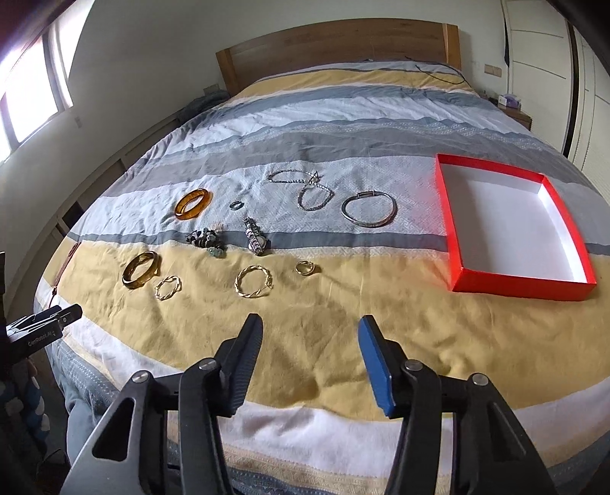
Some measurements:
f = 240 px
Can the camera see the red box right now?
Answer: yes
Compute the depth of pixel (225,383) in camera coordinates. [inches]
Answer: It's roughly 3 in from the lens.
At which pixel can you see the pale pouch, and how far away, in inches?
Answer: This photo doesn't show any pale pouch.
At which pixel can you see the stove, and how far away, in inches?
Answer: I can't tell, because I don't see any stove.
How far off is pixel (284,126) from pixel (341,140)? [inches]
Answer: About 9 in.
